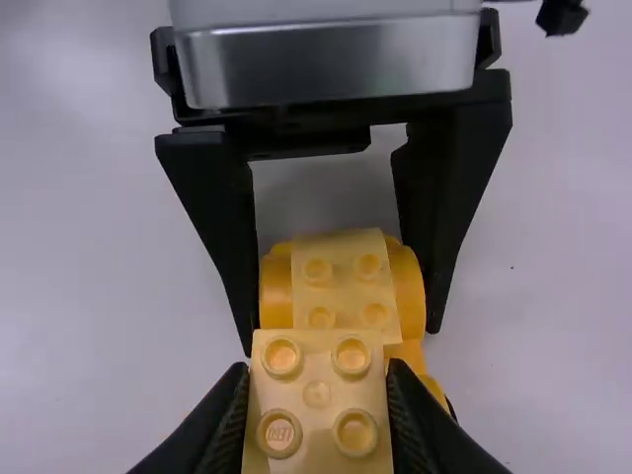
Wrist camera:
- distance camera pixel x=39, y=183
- Approximately 0.195 meters
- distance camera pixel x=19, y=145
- Approximately 0.208 meters
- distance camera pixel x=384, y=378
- Approximately 0.091 meters
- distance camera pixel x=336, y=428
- Approximately 0.083 meters
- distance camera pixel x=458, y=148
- Approximately 0.112 meters
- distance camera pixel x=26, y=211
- Approximately 0.186 meters
